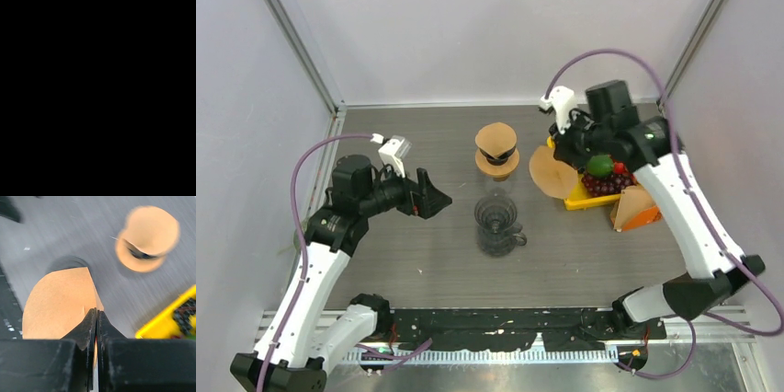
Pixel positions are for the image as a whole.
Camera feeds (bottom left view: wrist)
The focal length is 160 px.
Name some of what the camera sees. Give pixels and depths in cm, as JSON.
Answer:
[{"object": "single brown coffee filter", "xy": [60, 304], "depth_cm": 15.3}]

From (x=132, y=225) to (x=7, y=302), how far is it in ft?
1.45

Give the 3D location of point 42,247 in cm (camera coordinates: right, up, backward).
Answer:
(-18.5, 15.5, -53.5)

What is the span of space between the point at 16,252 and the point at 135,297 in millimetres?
421

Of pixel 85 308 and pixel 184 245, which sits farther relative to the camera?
pixel 184 245

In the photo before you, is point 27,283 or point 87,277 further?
point 27,283

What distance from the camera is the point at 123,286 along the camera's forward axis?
1.700 feet

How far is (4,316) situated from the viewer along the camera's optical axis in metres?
0.51

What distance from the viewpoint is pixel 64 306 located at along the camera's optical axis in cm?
15.1

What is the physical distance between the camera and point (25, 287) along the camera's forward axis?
52.0cm

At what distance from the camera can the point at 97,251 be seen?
20.96 inches

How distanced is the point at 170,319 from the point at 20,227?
58.6 centimetres

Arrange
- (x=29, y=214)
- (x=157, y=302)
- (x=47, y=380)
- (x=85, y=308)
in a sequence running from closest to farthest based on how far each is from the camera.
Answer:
(x=47, y=380) → (x=85, y=308) → (x=157, y=302) → (x=29, y=214)

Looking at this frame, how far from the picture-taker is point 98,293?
516mm

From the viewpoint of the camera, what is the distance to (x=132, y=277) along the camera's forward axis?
521 millimetres

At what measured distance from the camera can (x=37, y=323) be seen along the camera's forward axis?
156 mm

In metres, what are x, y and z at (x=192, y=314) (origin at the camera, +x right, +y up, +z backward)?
(0.282, -0.062, -0.468)

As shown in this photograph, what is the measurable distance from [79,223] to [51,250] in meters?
0.13
